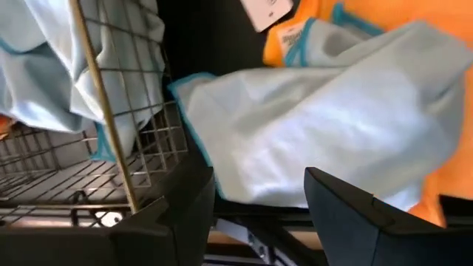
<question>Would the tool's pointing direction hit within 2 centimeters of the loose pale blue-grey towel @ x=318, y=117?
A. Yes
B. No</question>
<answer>B</answer>
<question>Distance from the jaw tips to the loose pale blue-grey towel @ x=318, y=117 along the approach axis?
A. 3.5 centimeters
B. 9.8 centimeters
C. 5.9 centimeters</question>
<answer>C</answer>
